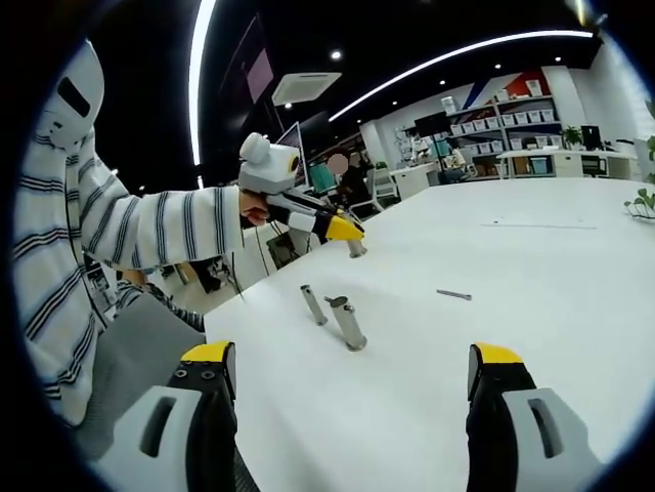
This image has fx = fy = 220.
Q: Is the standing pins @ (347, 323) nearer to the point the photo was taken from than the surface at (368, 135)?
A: Yes.
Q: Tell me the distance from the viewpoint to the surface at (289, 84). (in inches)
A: 89.1in.
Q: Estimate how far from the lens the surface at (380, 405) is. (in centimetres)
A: 15.3cm.
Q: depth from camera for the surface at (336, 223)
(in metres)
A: 0.271m.
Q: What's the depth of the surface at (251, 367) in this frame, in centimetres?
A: 24.8cm.
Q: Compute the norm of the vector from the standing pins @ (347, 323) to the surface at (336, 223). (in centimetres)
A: 12.2cm.
